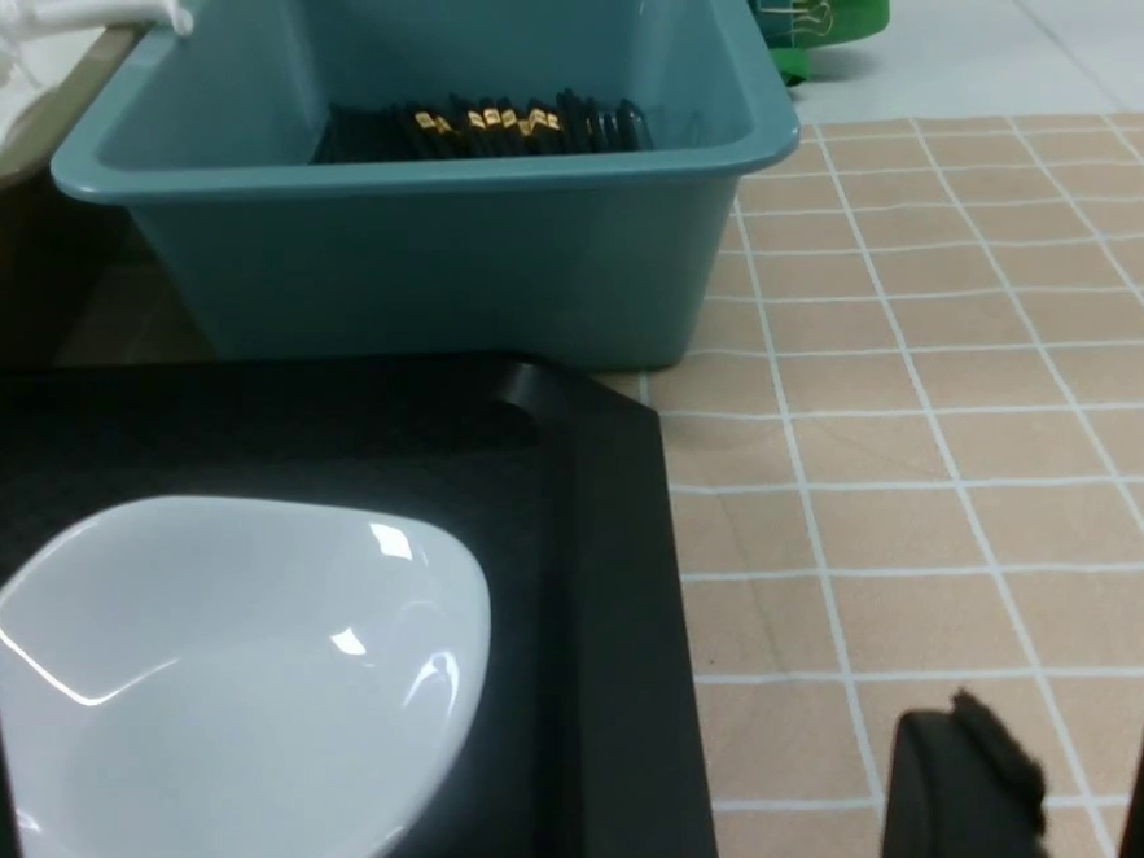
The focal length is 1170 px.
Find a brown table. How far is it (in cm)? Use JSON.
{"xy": [1060, 454], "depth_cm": 37.2}
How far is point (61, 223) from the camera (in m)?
0.403
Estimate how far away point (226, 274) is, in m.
0.367
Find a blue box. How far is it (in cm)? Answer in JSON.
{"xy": [415, 274], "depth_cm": 37.0}
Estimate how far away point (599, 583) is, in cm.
28.0
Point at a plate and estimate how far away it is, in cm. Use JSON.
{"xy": [206, 674], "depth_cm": 29.3}
